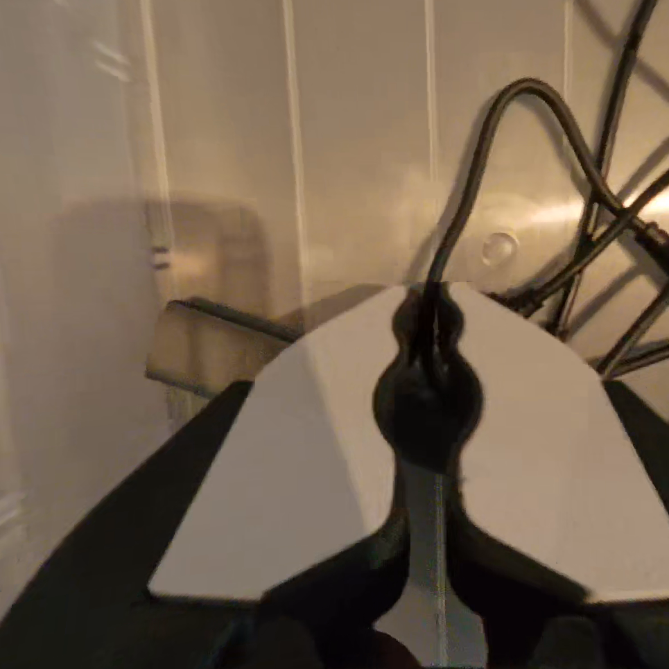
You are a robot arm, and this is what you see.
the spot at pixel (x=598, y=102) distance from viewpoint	5.2 inches
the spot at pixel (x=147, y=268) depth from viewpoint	6.1 inches
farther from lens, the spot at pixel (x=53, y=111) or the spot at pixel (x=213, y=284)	The spot at pixel (x=213, y=284)
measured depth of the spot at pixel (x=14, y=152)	4.6 inches
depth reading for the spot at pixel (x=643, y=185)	5.2 inches
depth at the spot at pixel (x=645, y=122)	5.1 inches
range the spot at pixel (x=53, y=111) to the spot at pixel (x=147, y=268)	1.6 inches
